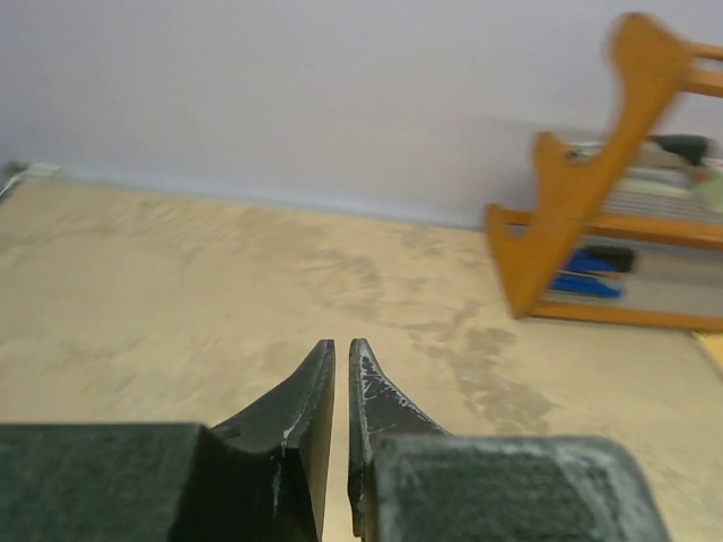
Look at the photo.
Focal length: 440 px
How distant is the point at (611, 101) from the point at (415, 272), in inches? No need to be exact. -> The distance of the point at (415, 272) from the point at (611, 101) is about 13 inches.
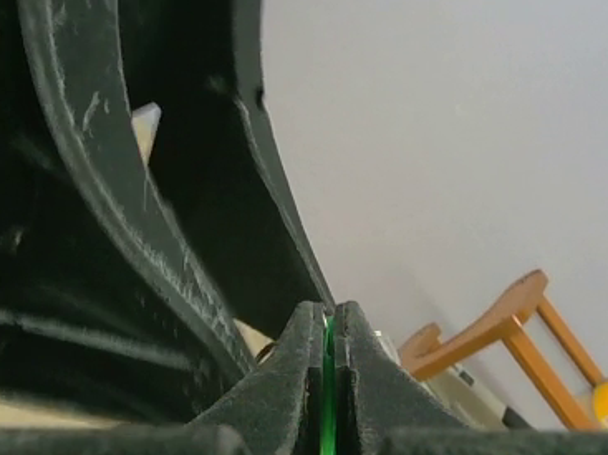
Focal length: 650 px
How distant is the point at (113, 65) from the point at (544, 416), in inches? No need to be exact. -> The distance of the point at (544, 416) from the point at (113, 65) is about 26 inches.
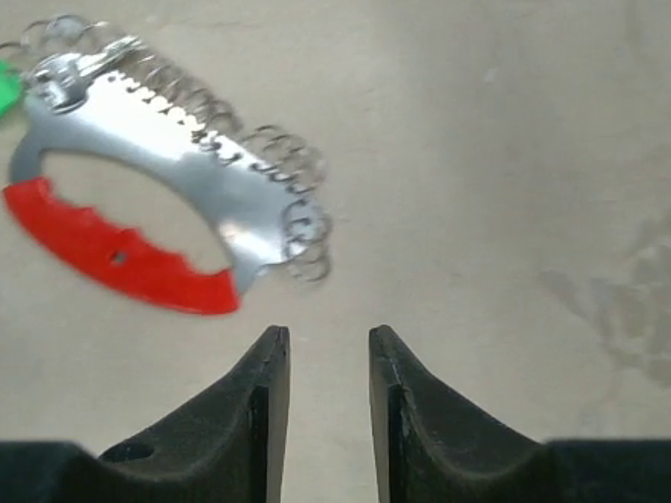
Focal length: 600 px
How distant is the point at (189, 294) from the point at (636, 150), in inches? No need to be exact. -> The distance of the point at (636, 150) from the point at (189, 294) is about 10 inches.
